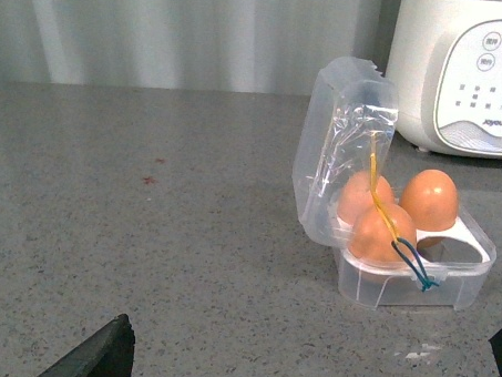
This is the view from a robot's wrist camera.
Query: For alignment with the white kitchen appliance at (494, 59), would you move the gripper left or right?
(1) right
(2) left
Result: (1) right
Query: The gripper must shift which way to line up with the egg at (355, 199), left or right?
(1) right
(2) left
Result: (1) right
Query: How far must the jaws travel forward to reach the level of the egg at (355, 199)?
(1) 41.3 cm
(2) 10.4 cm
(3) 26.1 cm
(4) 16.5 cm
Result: (4) 16.5 cm
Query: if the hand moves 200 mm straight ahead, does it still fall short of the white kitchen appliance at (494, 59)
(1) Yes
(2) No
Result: (1) Yes
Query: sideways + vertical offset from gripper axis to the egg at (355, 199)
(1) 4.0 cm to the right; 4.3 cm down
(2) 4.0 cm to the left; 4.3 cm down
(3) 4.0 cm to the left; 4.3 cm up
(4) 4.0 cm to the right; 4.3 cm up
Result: (1) 4.0 cm to the right; 4.3 cm down
